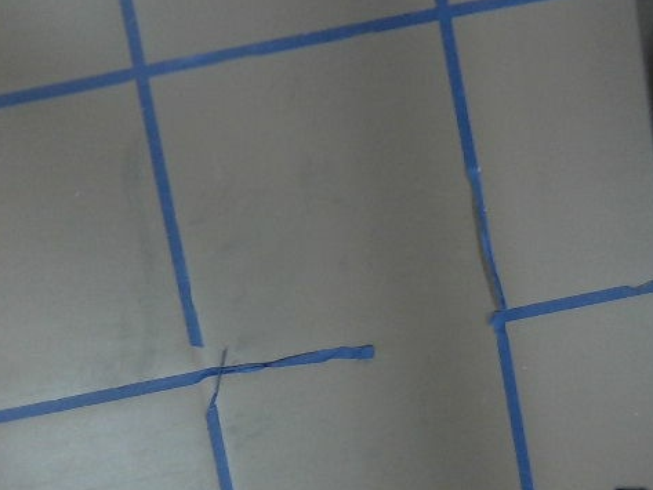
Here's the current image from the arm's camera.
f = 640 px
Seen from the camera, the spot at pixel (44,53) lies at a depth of 505 millimetres.
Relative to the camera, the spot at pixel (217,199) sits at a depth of 505 millimetres.
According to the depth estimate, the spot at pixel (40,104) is 506 millimetres from the camera.
